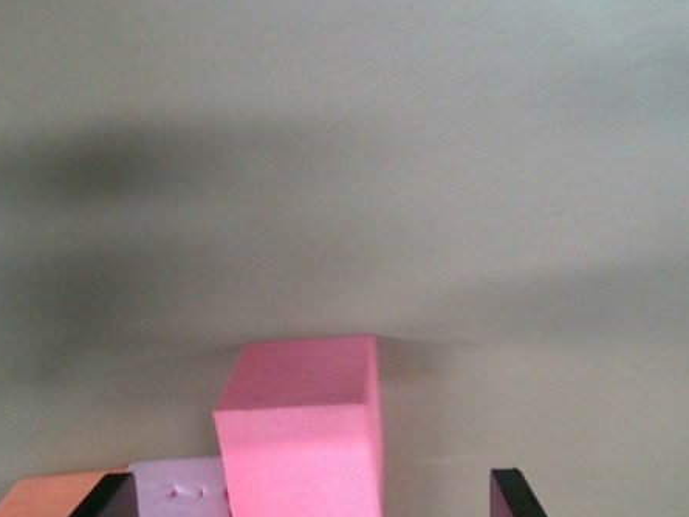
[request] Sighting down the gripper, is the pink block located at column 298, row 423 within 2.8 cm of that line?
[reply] yep
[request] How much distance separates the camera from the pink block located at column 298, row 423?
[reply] 21.9 cm
